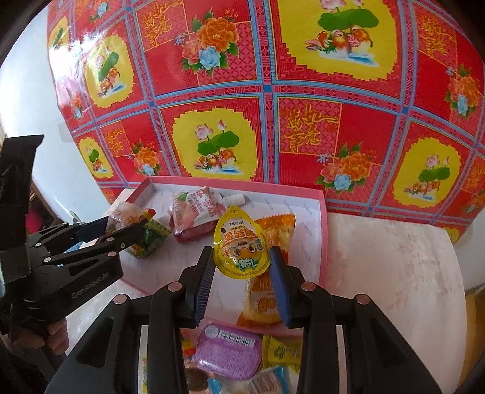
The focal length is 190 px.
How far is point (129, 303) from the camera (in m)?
0.060
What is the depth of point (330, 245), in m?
0.200
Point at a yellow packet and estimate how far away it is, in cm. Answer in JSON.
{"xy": [281, 351], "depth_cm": 11.2}
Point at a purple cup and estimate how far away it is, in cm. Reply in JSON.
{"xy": [227, 350], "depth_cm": 11.8}
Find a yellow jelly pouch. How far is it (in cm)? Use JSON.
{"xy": [240, 247], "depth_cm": 10.7}
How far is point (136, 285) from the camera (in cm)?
18.2
